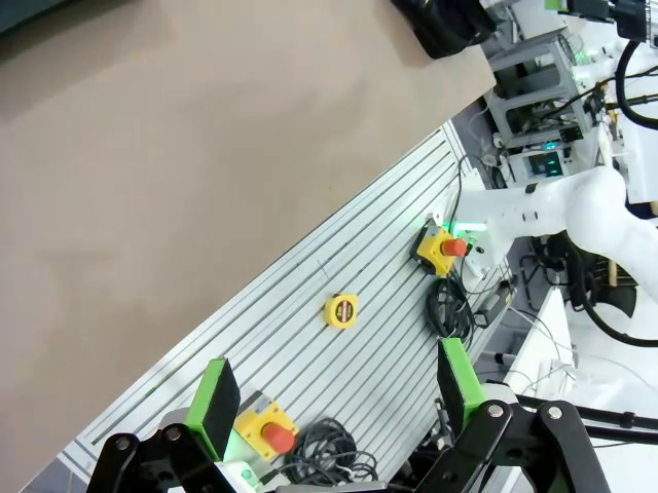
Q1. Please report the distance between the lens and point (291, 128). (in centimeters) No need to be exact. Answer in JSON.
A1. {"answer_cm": 45}

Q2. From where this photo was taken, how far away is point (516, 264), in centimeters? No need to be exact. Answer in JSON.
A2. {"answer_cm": 258}

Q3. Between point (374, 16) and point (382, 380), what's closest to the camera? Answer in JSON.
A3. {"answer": "point (374, 16)"}

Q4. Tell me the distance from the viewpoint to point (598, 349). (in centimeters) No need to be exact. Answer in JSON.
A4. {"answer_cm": 230}

